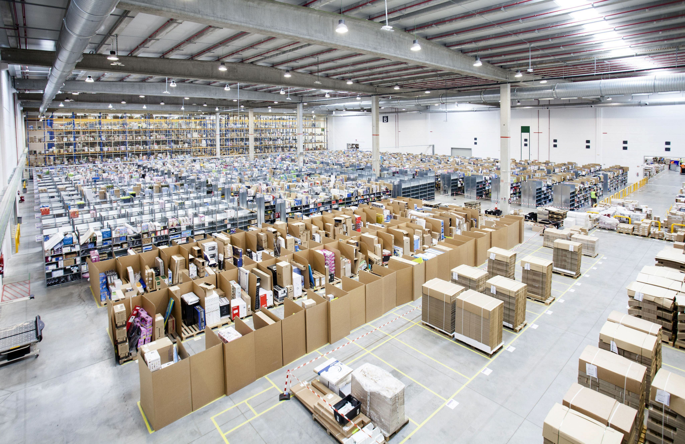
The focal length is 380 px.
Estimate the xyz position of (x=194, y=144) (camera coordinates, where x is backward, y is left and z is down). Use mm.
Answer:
(-42312, 16323, -8534)

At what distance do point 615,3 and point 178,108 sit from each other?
32.8m

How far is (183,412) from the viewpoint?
5594mm

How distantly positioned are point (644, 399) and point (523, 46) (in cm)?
1061

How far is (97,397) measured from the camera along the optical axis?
6059mm

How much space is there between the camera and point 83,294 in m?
9.81

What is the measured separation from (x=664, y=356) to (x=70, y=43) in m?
12.3

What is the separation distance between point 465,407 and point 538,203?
17662mm

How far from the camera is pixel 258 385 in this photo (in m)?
6.25

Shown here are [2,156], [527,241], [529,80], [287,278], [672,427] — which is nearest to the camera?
[672,427]

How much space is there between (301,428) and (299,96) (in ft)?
90.8

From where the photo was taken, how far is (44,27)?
31.5 ft

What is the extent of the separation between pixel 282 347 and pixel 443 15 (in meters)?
8.50

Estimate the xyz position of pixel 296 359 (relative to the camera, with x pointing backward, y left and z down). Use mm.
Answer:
(-6910, 824, 2472)

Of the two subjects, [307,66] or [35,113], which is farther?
[35,113]

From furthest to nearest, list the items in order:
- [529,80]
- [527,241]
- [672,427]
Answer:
[529,80] → [527,241] → [672,427]

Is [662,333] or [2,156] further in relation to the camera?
[2,156]

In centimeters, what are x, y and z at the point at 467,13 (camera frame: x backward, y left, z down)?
(-916, -297, -497)

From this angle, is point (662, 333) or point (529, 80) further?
point (529, 80)

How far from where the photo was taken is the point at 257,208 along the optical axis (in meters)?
15.0

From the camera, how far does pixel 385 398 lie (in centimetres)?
504

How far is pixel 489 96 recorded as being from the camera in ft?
76.7

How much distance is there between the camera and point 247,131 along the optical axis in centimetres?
4556
